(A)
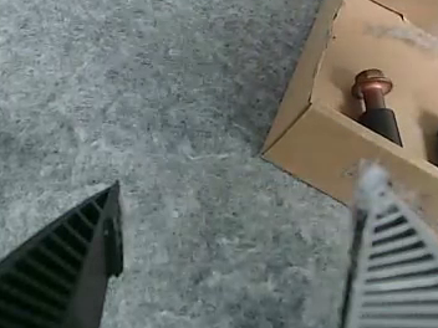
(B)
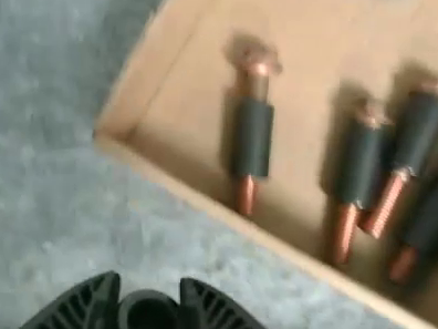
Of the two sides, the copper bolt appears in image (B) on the right.
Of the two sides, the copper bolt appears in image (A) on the right.
